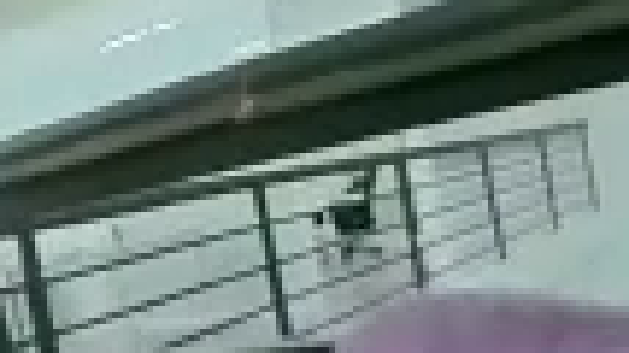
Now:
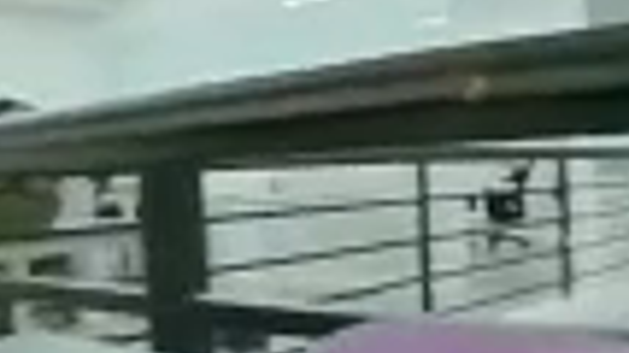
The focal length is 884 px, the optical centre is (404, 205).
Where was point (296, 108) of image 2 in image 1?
[76, 157]
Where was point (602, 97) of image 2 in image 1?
[367, 98]
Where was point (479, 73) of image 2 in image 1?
[245, 94]
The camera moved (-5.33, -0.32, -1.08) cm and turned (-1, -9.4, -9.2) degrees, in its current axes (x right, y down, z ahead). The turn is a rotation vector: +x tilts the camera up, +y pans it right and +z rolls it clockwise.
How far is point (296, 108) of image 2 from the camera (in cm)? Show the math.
Same point in image 1: (76, 157)
Lens distortion: too large to triangulate
Depth by eye ~ 79.5 cm
